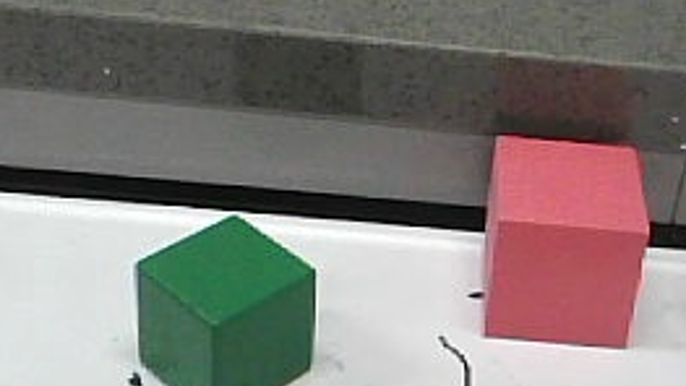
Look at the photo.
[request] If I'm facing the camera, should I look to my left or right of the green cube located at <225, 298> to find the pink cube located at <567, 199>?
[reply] left
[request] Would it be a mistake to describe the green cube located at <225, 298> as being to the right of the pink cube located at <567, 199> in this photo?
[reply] yes
